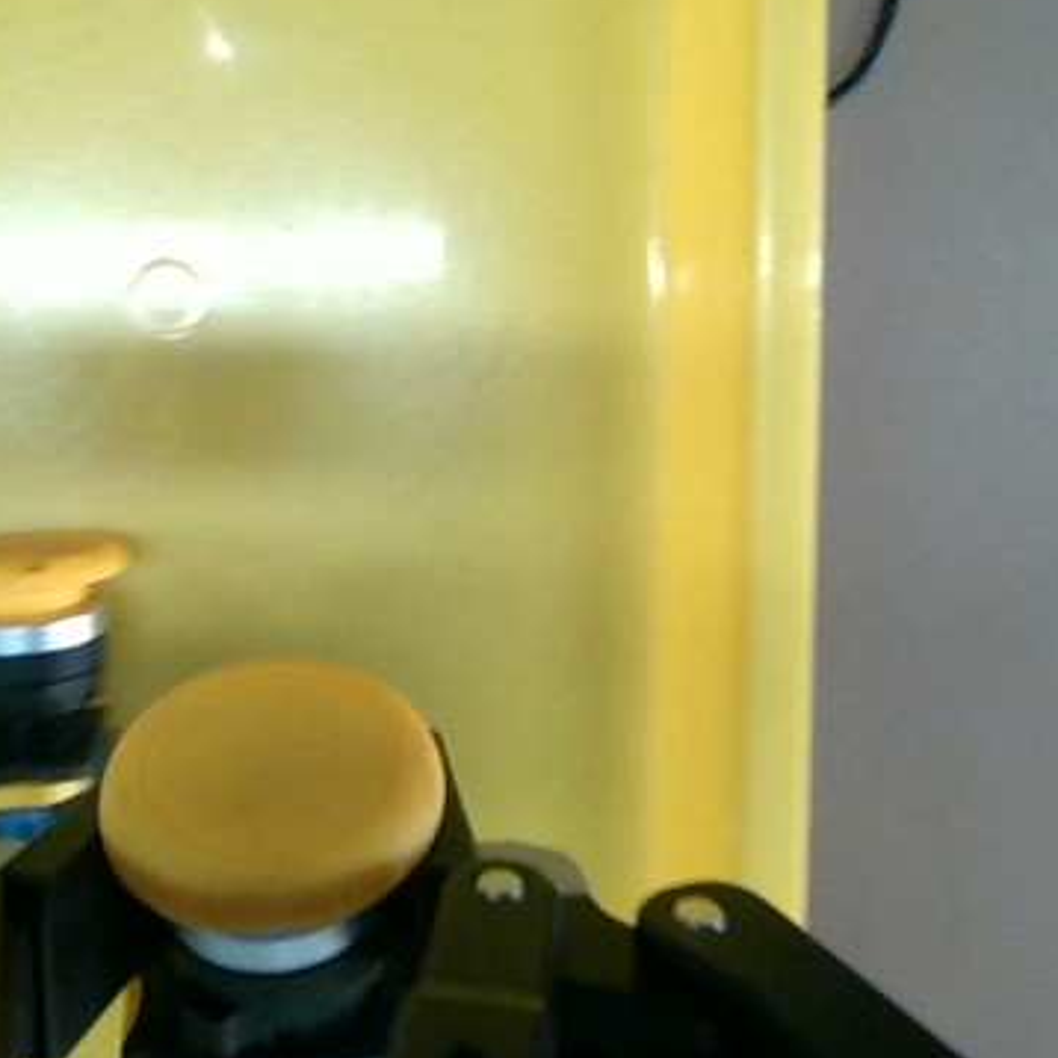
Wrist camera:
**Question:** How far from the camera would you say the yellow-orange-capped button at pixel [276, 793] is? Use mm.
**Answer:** 120 millimetres

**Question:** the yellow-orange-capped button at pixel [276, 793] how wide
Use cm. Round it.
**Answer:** 4 centimetres

